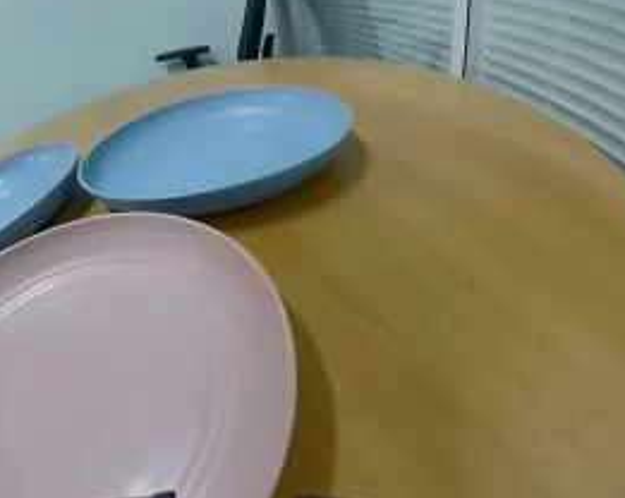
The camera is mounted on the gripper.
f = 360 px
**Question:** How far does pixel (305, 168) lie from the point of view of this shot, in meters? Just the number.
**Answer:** 0.261

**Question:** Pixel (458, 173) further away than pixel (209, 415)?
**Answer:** Yes.

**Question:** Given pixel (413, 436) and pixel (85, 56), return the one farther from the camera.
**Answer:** pixel (85, 56)

